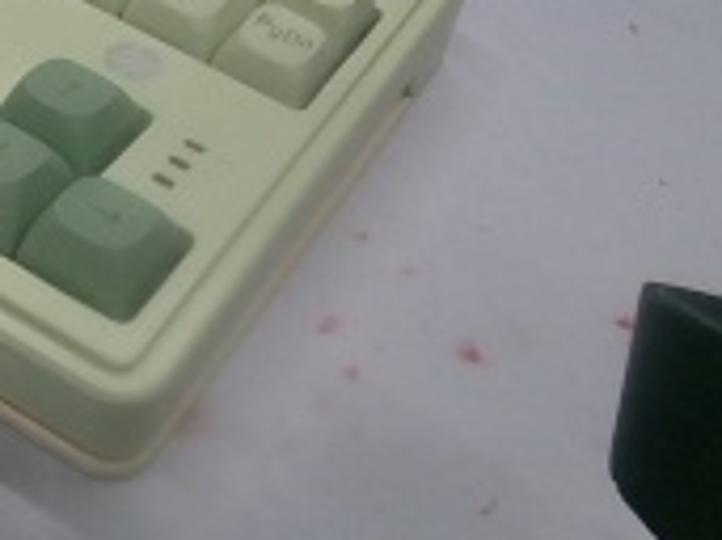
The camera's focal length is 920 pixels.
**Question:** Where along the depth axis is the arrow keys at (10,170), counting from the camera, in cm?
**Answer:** Around 12.5 cm.

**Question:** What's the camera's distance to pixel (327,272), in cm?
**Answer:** Estimated at 17.8 cm.

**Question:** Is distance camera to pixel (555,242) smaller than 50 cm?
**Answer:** Yes.

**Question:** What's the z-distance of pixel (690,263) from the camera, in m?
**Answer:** Its depth is about 0.222 m.

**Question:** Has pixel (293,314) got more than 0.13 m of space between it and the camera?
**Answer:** Yes.

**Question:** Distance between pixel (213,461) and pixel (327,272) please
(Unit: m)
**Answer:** About 0.050 m apart.

